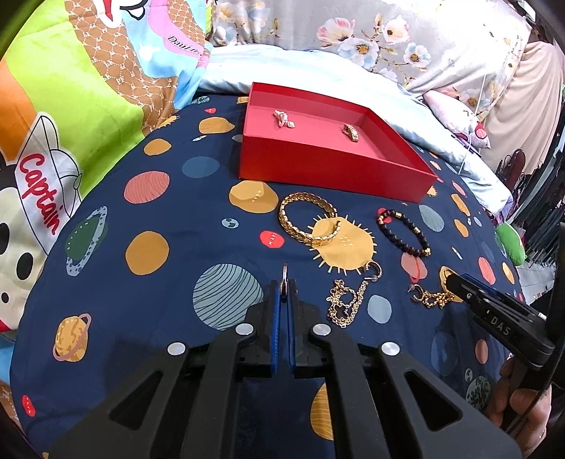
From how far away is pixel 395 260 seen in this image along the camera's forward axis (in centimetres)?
19.1

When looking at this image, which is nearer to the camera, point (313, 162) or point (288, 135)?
point (313, 162)

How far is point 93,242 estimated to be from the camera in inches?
5.22

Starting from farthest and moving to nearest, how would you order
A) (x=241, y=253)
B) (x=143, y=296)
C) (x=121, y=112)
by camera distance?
1. (x=121, y=112)
2. (x=241, y=253)
3. (x=143, y=296)

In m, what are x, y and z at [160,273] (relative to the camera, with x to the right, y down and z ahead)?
(-0.085, 0.031, 0.136)

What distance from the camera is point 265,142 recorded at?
0.604 ft

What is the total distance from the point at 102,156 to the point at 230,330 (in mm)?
242

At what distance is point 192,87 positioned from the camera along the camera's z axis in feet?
1.137

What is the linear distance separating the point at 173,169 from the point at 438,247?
12.56 inches

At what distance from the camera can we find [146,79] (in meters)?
0.273

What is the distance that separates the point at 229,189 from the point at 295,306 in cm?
14.2

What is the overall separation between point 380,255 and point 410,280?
0.040 meters

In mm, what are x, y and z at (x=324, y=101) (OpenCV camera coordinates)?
(81, -246, 368)

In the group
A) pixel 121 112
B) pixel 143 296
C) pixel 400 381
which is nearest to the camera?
pixel 400 381

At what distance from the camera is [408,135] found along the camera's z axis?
444 millimetres

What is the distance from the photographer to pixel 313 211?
209 mm

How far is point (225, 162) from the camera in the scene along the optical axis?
232 millimetres

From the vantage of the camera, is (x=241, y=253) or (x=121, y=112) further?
(x=121, y=112)

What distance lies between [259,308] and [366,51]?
1332 mm

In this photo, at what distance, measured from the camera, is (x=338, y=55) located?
896 mm

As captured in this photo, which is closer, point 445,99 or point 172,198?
point 172,198

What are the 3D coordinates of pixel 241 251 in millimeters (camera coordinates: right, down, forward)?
(-31, 17, 163)

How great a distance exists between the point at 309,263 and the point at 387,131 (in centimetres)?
30.2
